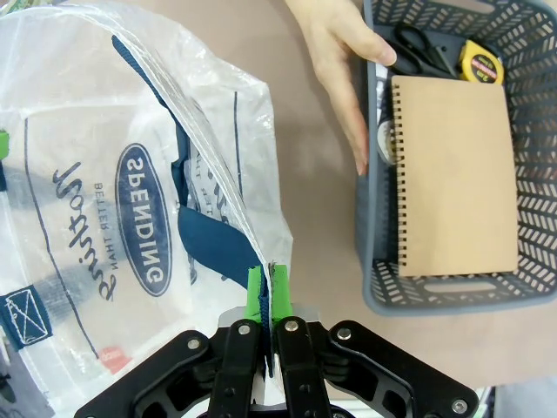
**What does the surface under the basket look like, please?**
A plain, beige, tabletop-like surface.

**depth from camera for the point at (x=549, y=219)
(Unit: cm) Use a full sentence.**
From the lens, the point at (x=549, y=219) is about 24.6 centimetres away.

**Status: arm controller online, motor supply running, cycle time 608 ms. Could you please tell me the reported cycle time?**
The reported cycle time is 608 ms.

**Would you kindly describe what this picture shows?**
A gripper with green tips holds the edge of a translucent bag with blue trim, while a person's hand touches a grey basket containing a spiral notebook, a yellow tape measure and a few other items.

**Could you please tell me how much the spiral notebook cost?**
Sorry, the photo can't tell me.

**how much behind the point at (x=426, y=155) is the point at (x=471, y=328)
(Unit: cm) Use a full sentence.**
The depth offset of the point at (x=471, y=328) relative to the point at (x=426, y=155) is 7.5 centimetres.

